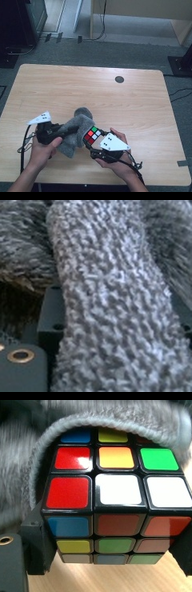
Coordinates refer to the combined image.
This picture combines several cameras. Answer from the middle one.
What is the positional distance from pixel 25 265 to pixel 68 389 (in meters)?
0.060

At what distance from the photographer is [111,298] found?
0.274 feet

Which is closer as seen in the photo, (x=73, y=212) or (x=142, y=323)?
(x=142, y=323)

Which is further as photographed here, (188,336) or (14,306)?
(14,306)

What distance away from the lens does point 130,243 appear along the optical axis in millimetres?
97

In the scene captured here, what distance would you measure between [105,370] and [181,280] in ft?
0.215

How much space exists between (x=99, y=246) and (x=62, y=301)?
20mm

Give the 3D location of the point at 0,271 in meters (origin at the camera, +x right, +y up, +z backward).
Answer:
(-0.036, 0.009, -0.121)

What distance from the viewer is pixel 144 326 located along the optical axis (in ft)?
0.255

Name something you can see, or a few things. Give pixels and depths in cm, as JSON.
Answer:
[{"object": "grey fluffy cloth", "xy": [117, 317], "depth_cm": 7.9}]

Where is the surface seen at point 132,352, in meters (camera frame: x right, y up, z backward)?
(0.008, -0.013, -0.073)

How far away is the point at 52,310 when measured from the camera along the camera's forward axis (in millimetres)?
93

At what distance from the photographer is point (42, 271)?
11.6cm

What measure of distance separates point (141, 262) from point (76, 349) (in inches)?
1.31

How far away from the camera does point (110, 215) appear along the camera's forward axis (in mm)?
102

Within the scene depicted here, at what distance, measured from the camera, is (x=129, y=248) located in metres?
0.096

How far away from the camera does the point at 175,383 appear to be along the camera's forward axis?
6.8cm

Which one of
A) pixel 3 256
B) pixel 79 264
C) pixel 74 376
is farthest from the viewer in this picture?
pixel 3 256
